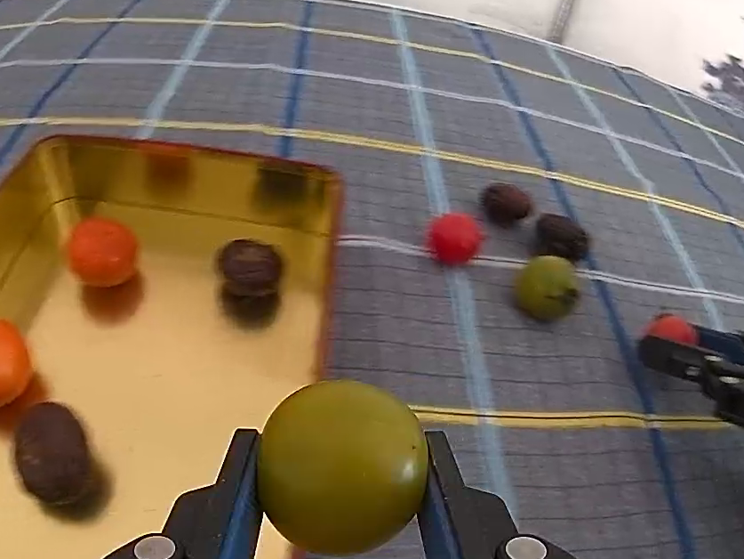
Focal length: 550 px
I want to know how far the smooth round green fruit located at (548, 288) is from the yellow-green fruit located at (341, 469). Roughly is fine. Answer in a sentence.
From the smooth round green fruit located at (548, 288) to the yellow-green fruit located at (341, 469) it is 218mm.
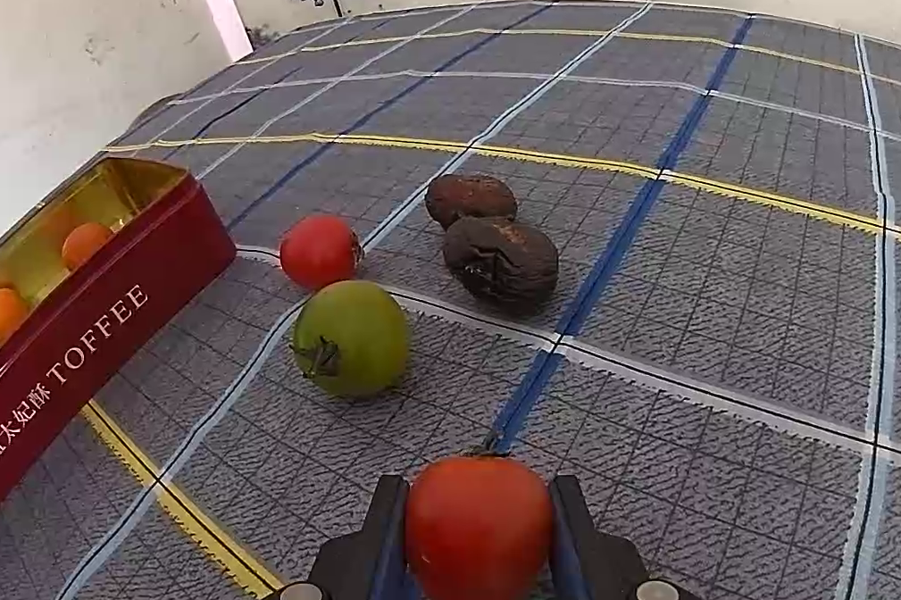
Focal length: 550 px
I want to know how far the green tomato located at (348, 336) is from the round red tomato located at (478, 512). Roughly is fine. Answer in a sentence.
From the green tomato located at (348, 336) to the round red tomato located at (478, 512) it is 74mm.
